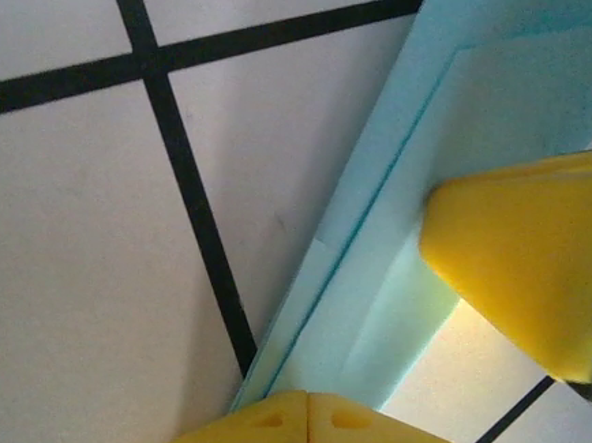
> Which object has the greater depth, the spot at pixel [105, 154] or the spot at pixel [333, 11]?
The spot at pixel [333, 11].
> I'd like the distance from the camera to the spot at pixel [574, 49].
About 13.6cm.
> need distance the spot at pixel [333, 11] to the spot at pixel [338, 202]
About 3.4cm.
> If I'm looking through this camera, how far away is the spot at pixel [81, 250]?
About 7.3cm.
